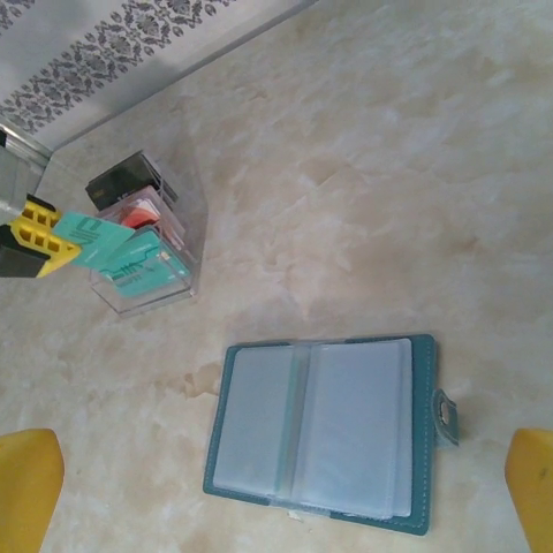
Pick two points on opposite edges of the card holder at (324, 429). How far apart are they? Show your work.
Actual span ≈ 10.3 cm
Edge pixels: (320, 513), (352, 339)
Span in the image = sqrt((352 - 320)^2 + (513 - 339)^2) = 177 px
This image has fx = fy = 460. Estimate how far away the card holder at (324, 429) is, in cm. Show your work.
Depth = focal length * actual span / span in the image = 460 * 10.3 / 177 = 26.8 cm
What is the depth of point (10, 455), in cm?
7.8
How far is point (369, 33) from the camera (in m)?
0.423
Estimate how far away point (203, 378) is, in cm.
36.0
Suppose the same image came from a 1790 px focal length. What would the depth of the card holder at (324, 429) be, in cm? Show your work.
Depth = focal length * actual span / span in the image = 1790 * 10.3 / 177 = 104.2 cm
